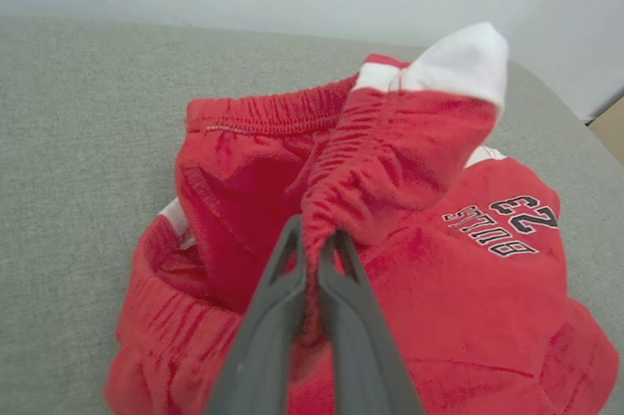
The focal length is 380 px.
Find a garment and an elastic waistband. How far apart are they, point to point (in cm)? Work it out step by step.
Garment: pixel (475, 318), depth ~ 16.5 cm
Elastic waistband: pixel (296, 112), depth ~ 14.8 cm
Difference across the image ~ 11.5 cm
Depth difference = 16.5 - 14.8 = 1.7 cm
Distance = sqrt(difference across the image**2 + depth difference**2) = sqrt(11.5**2 + 1.7**2) = 11.6 cm
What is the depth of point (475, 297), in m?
0.169
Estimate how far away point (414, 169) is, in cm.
10.7
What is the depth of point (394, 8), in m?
0.543
